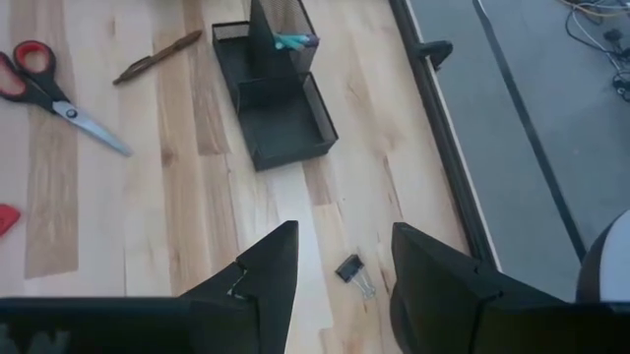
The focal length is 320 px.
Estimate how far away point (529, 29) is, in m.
2.112
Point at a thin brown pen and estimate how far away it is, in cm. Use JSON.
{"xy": [157, 56], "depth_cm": 42.1}
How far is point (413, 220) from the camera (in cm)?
45.5
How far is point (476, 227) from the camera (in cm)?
46.4
